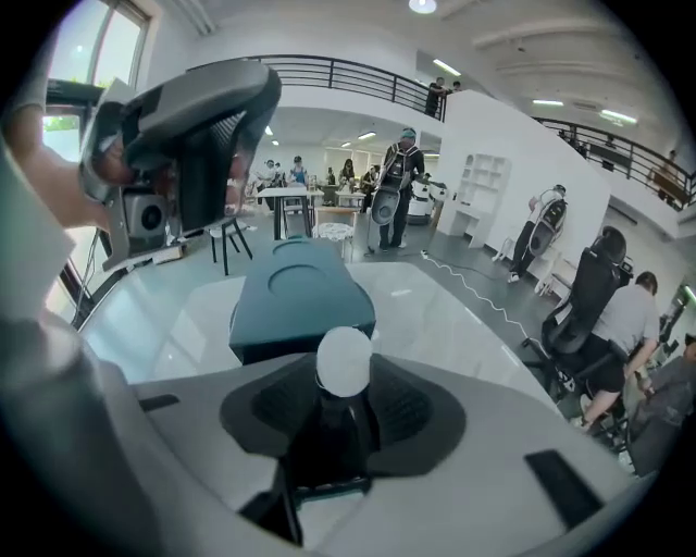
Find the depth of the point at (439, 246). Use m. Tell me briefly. The camera sees the point at (439, 246) at a depth of 2.64m.
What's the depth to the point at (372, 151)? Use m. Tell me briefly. The estimated depth of the point at (372, 151) from the camera is 5.04m.
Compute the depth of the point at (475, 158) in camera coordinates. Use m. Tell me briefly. From the viewpoint of this photo, the point at (475, 158) is 2.45m away.
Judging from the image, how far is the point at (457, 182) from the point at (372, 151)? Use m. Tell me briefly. Measured point to point, the point at (457, 182) and the point at (372, 151) are 3.34m apart.
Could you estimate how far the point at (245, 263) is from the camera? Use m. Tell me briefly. From where the picture was taken, the point at (245, 263) is about 1.72m away.
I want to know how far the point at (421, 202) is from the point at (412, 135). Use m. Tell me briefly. The point at (421, 202) and the point at (412, 135) sit about 2.03m from each other.
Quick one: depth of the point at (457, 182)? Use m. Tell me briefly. From the viewpoint of this photo, the point at (457, 182) is 3.17m away.
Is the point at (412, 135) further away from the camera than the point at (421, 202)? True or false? False.
